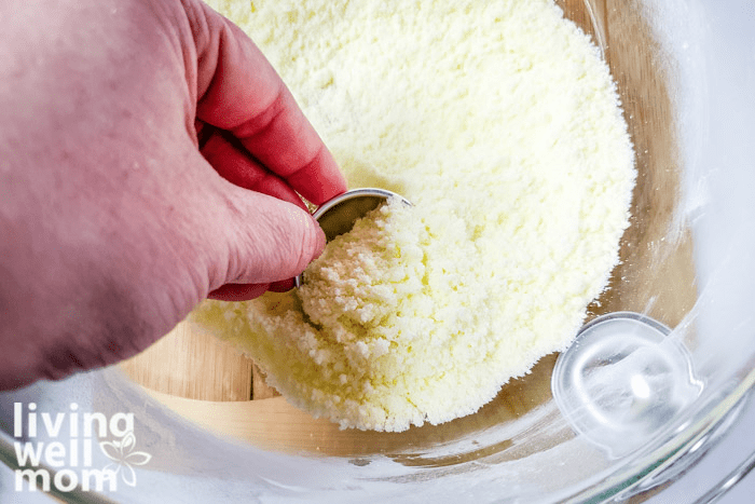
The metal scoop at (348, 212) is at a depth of 0.152m.
